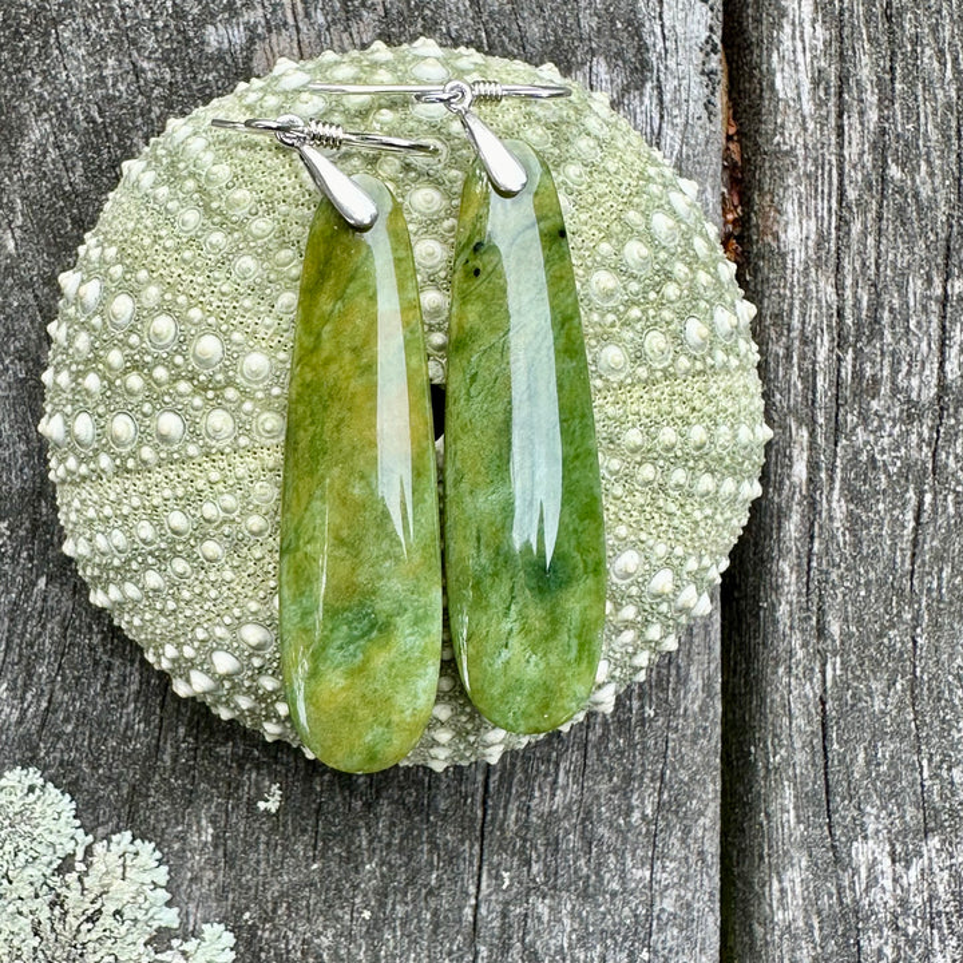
Can the hand, opened 0.98 inches, get around the green jade earring at (x=359, y=474)?
yes
Please work out how wide the green urchin shell at (x=228, y=367) is.
2.5 inches
Actual length of the green jade earring at (x=359, y=474), please.
2.2 inches
Give me the range from the camera to the green urchin shell at (x=228, y=367).
6.3 inches
